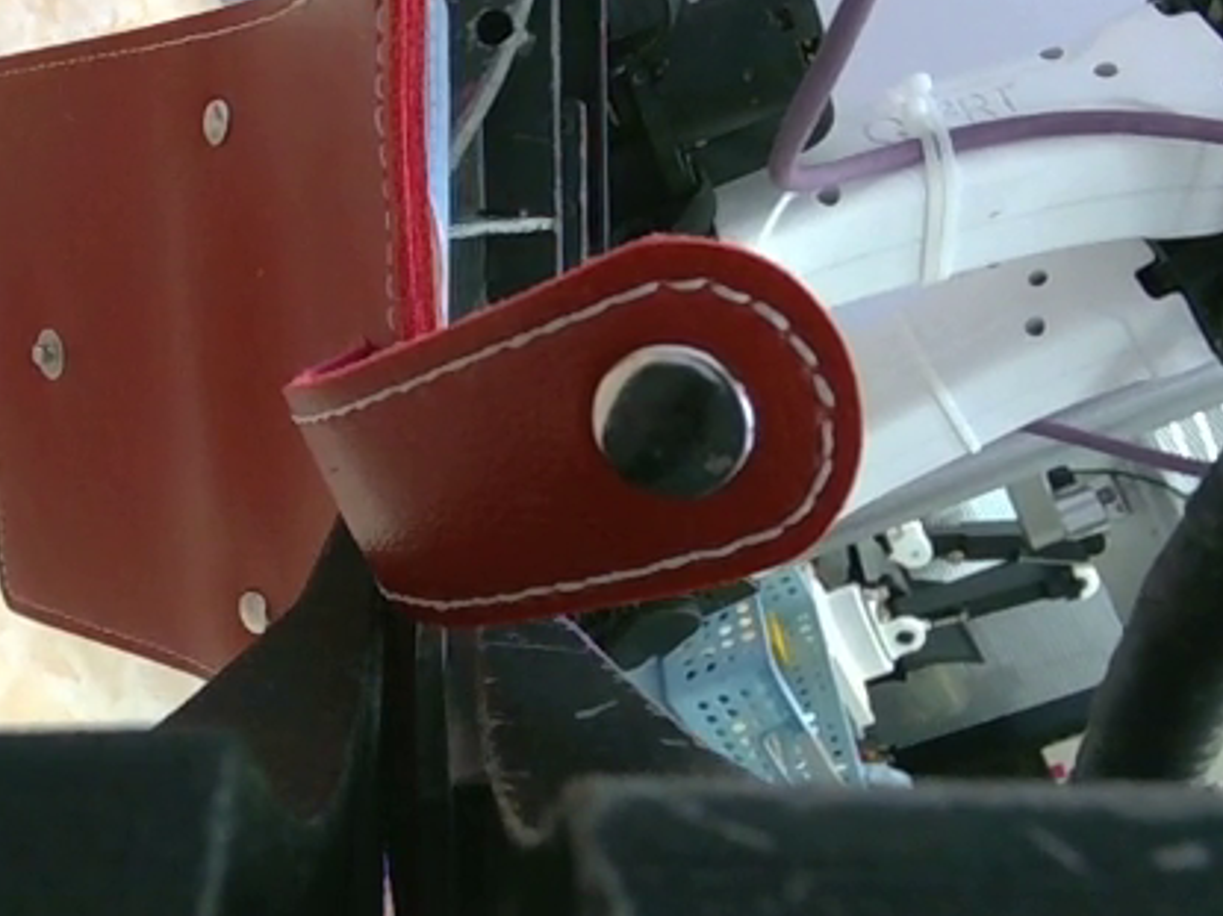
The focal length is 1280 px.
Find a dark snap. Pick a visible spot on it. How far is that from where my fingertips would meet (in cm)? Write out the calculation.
Where the fingertips would meet: pixel (428, 519), depth ~ 14.9 cm
Dark snap: pixel (629, 437), depth ~ 8.7 cm
Forward = object depth - fingertip depth = 8.7 - 14.9 = -6.2 cm
Right of the fingertips ~ 1.4 cm
Down from the fingertips ~ -1.4 cm
Total distance = sqrt(forward**2 + right**2 + down**2) = sqrt((-6.2)**2 + 1.4**2 + (-1.4)**2) = 6.5 cm
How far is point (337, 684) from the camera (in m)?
0.092
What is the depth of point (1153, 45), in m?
0.398
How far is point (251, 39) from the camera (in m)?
0.140
